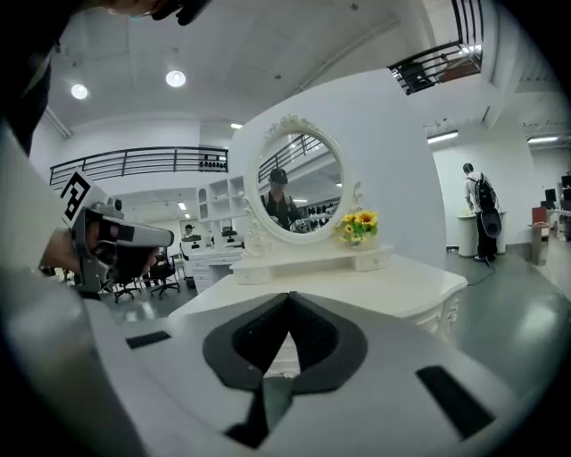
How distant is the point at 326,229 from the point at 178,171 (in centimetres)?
409.1

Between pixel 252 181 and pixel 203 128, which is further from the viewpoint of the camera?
pixel 203 128

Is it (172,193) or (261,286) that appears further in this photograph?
(172,193)

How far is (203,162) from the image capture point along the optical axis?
332.7cm

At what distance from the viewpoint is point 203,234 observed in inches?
86.03

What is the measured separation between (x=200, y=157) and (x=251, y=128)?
86.63 inches

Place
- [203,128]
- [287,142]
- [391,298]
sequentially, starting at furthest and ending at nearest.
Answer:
[203,128]
[287,142]
[391,298]

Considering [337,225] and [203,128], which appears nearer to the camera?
[337,225]

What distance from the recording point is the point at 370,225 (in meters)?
0.483

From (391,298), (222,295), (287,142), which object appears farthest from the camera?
(287,142)

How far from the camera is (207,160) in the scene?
3.315 metres

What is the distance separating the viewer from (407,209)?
0.569 m

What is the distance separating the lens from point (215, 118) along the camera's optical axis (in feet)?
11.404

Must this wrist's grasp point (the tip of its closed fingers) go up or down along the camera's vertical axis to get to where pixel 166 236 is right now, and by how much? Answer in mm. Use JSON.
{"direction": "up", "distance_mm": 40}

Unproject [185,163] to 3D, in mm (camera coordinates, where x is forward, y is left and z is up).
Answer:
(2986, 2829, 1758)

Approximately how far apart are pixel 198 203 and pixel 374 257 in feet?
8.240

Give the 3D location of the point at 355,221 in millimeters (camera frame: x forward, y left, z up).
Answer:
(510, -272, 23)

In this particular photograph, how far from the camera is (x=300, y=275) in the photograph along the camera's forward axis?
23.25 inches

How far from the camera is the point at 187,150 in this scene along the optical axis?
301.4 cm

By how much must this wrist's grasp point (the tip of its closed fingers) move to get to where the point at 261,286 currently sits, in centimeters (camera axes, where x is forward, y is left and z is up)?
(41.5, 10.0, -19.1)

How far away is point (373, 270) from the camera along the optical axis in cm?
49.1

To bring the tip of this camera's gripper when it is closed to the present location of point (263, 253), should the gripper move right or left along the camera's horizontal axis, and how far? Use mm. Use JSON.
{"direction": "left", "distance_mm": 113}

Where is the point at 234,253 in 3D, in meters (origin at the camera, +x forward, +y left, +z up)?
(1.704, 0.712, -0.351)

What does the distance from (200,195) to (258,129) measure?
1.457 m

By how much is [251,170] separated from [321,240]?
508 mm

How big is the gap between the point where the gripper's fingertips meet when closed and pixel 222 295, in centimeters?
47.3

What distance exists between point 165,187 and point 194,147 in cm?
142.3
